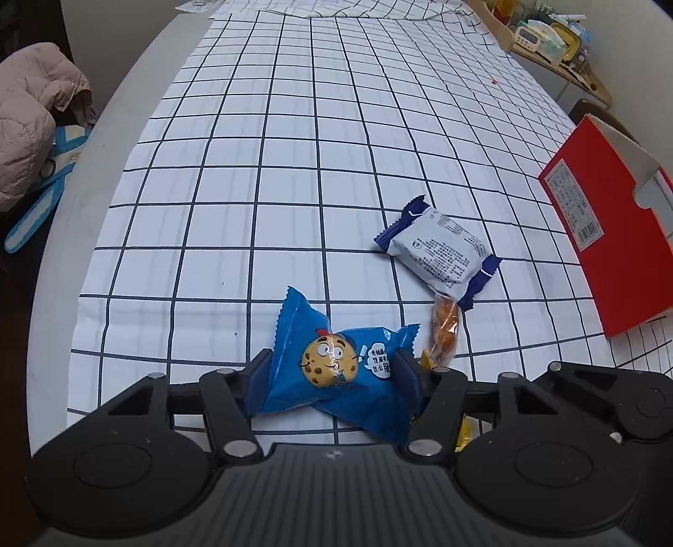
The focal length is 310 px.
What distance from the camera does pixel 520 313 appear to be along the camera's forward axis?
0.217 metres

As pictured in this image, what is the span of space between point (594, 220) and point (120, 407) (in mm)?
377

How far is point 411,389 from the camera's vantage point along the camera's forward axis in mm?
106

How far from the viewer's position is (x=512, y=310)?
0.217m

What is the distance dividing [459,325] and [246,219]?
16.4 centimetres

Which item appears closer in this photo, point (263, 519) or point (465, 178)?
point (263, 519)

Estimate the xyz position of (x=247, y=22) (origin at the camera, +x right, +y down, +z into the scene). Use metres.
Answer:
(-0.146, -0.435, 0.383)

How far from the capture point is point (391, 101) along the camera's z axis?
0.315m

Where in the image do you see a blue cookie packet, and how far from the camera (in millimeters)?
(336,370), 132 millimeters

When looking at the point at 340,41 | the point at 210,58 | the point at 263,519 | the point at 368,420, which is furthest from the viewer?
the point at 340,41

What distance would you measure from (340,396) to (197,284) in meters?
0.111

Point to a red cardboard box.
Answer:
[604, 228]

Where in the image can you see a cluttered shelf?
(555, 37)

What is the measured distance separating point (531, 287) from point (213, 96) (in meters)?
0.357

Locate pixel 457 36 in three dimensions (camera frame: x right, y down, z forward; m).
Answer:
(0.291, -0.573, 0.533)

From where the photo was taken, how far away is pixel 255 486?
48mm

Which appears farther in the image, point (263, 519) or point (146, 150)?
point (146, 150)

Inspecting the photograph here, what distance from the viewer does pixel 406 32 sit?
466mm

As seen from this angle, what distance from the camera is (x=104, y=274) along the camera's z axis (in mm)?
174

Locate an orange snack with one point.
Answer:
(446,331)

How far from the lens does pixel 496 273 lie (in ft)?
0.755
